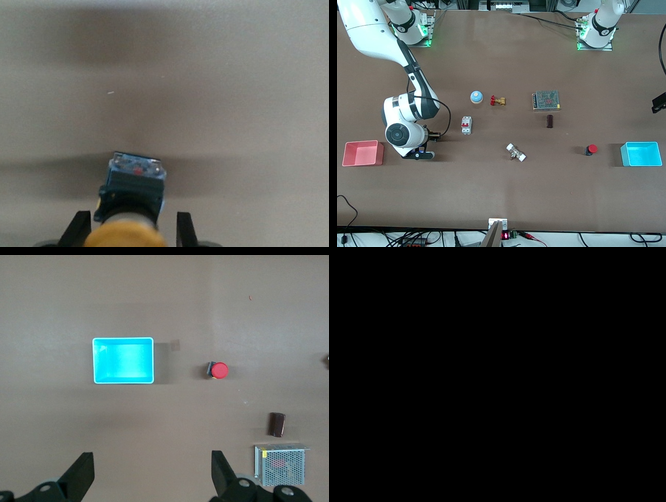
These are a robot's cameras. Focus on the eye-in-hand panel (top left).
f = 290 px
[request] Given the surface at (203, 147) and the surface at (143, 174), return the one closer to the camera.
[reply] surface at (143, 174)
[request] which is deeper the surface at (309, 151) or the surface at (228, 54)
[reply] surface at (309, 151)
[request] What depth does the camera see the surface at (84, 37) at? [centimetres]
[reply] 15.8
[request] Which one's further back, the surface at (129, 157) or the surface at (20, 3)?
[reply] surface at (129, 157)
